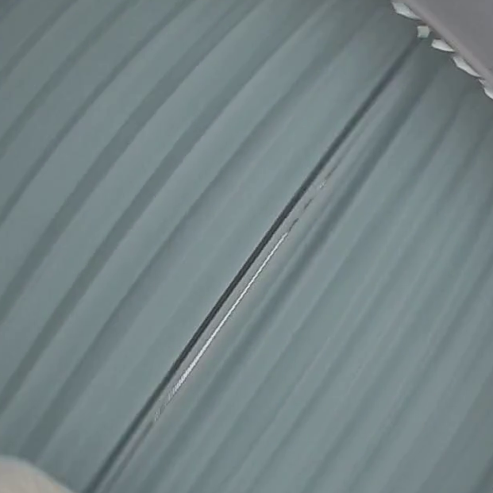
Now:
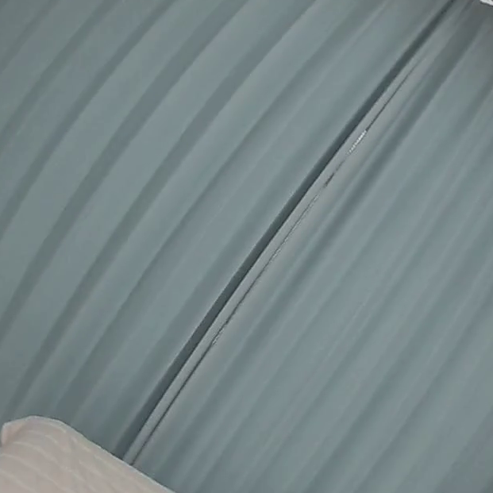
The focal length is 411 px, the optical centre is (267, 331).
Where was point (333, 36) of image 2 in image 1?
[298, 83]
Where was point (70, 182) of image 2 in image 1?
[37, 222]
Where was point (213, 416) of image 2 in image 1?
[178, 456]
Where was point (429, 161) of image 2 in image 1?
[389, 205]
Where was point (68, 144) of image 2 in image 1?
[37, 184]
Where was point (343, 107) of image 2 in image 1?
[306, 153]
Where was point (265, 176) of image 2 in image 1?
[230, 220]
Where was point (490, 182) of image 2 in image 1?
[447, 224]
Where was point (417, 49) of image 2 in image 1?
[379, 96]
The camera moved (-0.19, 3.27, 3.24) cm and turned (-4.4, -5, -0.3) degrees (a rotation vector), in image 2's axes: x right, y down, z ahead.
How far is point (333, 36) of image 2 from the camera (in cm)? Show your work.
Same point in image 1: (298, 83)
Lens distortion: too large to triangulate
Depth by eye ≈ 137.8 cm
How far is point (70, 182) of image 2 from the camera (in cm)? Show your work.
Same point in image 1: (37, 222)
Lens distortion: too large to triangulate
Depth by eye ≈ 131.3 cm
